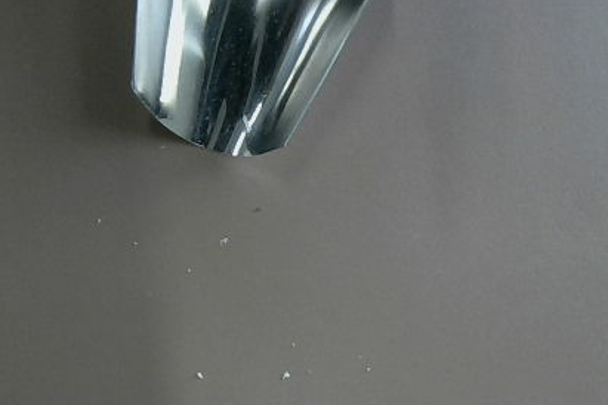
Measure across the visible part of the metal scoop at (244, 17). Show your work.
True size ≈ 8.8 cm
Opposite edges: (135, 12), (355, 23)
Size in pixels = √((355 − 135)² + (23 − 12)²) = 220 px
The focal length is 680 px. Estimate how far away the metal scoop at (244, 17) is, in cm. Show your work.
Distance from the camera = focal length × true size ÷ size in pixels = 680 × 8.8 ÷ 220 = 27.2 cm
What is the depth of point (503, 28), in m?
0.309
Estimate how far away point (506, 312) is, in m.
0.318
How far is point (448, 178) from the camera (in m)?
0.312
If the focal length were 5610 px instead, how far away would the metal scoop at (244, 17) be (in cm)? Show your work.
Distance from the camera = focal length × true size ÷ size in pixels = 5610 × 8.8 ÷ 220 = 224.4 cm
